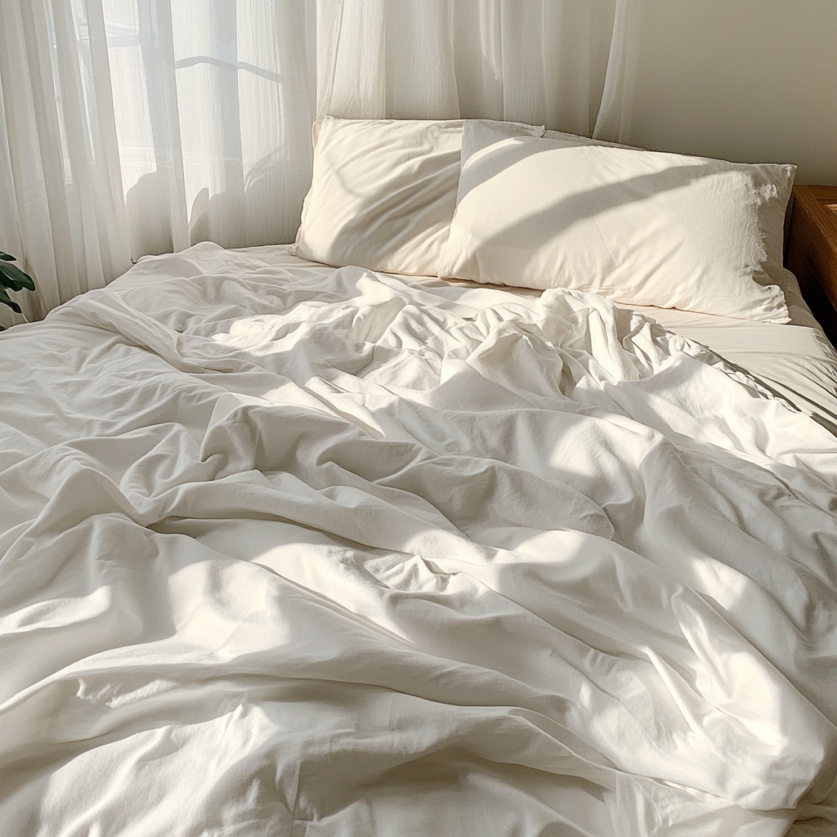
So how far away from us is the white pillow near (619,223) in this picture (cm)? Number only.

272.3

